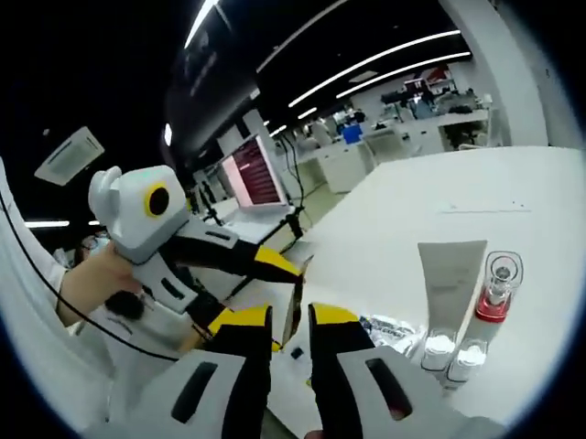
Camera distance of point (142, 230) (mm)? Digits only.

121

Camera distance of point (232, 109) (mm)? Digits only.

415

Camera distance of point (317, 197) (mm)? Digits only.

3498

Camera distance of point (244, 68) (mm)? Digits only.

320

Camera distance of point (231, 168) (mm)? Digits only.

717

